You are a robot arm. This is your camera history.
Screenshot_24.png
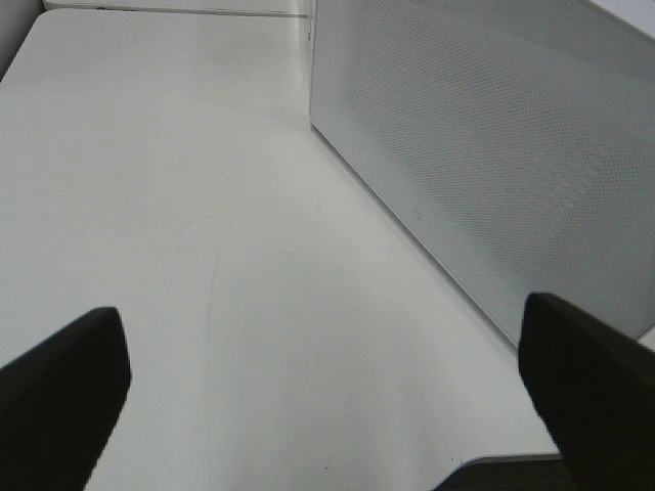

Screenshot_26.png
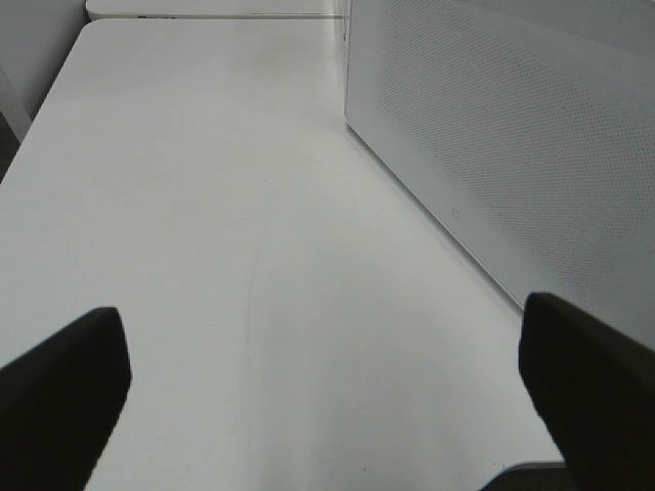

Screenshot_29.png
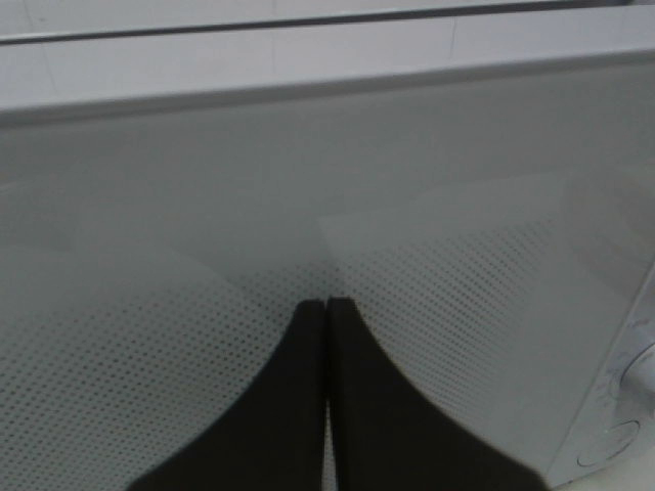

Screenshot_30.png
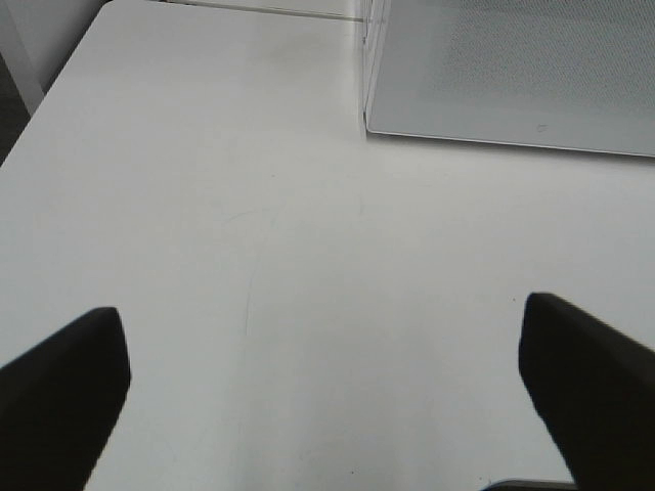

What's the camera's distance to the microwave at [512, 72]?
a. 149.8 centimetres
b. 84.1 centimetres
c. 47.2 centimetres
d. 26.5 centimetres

c. 47.2 centimetres

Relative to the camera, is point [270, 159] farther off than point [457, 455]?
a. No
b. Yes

b. Yes

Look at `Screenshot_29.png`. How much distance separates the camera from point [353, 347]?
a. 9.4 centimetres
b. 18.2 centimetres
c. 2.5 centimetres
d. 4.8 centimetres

a. 9.4 centimetres

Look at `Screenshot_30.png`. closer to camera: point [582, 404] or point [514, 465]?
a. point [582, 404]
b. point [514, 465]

a. point [582, 404]

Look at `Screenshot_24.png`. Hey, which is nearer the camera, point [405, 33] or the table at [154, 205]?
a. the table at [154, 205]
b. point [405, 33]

b. point [405, 33]

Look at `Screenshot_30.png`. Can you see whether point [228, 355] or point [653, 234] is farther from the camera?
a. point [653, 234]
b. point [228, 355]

a. point [653, 234]

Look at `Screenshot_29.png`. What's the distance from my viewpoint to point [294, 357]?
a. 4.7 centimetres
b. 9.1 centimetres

b. 9.1 centimetres

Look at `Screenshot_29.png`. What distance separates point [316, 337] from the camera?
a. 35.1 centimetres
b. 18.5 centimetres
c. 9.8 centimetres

c. 9.8 centimetres

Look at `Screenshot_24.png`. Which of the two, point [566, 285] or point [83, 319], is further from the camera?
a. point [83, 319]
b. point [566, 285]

b. point [566, 285]

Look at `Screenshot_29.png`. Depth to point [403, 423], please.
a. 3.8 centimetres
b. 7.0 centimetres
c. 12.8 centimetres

b. 7.0 centimetres

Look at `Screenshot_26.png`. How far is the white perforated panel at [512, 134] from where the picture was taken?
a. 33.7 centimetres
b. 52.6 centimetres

a. 33.7 centimetres

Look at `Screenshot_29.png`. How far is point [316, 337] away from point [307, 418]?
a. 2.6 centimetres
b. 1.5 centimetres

a. 2.6 centimetres

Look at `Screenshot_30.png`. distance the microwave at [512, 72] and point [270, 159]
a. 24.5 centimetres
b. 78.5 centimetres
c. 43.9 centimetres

a. 24.5 centimetres

